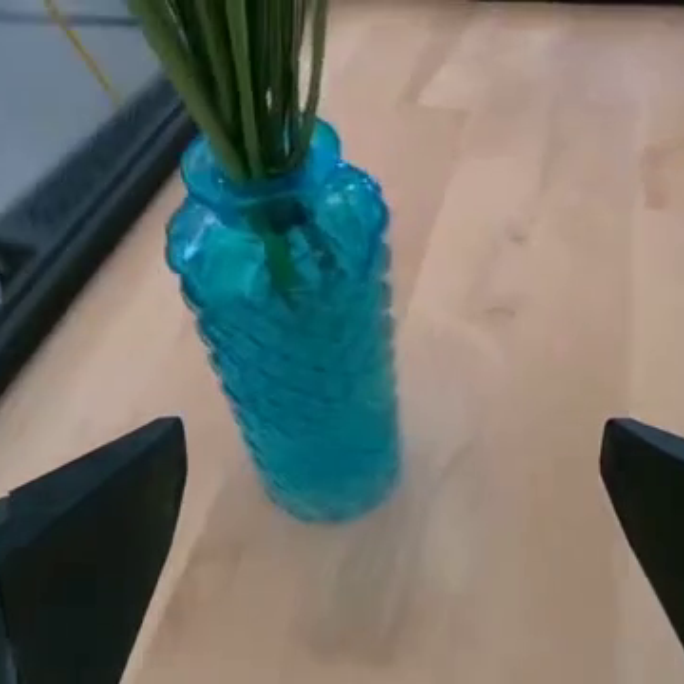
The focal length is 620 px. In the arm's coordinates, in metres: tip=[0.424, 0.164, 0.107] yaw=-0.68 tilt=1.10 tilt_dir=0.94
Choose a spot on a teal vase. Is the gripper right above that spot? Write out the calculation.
Teal vase: pixel (295, 333)
Spot straight below the gripper: (409, 647)
Offset right in the picture ≈ -0.023 m
Offset up in the picture ≈ 0.040 m
Picture right, in the arm's axes = (cos(yaw), sin(yaw)) = (cos(-0.68), sin(-0.68)) = (0.778, -0.629)
Picture up, in the arm's axes = (-sin(yaw), cos(yaw)) = (0.629, 0.778)
Move = offset right × picture right + offset up × picture up = -0.023 × (0.778, -0.629) + 0.040 × (0.629, 0.778) = (0.007, 0.046) m
Target = tip + move = (0.424, 0.164) + (0.007, 0.046) = (0.431, 0.210) m
Length of the move = √(0.007² + 0.046²) = 0.047 m
Lined up (within 0.02 m)? 0.047 ≥ 0.02, so no
